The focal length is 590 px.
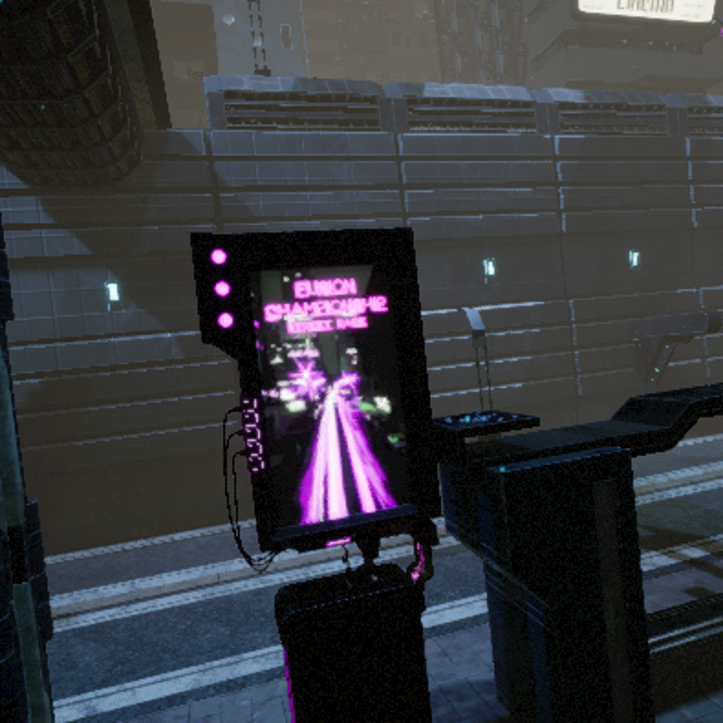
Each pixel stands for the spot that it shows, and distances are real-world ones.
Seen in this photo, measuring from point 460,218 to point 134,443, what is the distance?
12610mm

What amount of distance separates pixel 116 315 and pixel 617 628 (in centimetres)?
1572

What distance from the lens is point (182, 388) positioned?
17815 mm

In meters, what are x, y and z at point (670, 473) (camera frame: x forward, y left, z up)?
(17.72, -9.76, -3.51)

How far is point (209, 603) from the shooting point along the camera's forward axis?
12.2 m

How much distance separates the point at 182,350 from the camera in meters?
17.8

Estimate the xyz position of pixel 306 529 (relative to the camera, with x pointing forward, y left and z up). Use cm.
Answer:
(608, 55, -174)

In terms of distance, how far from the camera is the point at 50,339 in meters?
17.4

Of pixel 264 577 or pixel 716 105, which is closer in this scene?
pixel 264 577

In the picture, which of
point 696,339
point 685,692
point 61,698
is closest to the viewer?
point 685,692

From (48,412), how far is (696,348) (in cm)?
2273

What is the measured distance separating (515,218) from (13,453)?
1834cm

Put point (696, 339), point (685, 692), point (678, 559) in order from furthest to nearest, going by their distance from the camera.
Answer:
point (696, 339), point (678, 559), point (685, 692)

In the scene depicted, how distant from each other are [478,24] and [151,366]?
114 ft

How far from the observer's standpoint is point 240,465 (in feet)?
60.3

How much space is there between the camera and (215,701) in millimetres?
8527

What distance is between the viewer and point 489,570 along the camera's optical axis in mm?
7403

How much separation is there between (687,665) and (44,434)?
16.3 m

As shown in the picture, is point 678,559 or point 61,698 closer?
point 61,698

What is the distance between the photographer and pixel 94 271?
17.5 metres

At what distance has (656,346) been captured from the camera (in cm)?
2045

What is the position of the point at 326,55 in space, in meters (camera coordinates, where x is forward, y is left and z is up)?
(58.96, 3.26, 30.36)

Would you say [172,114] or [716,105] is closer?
[716,105]
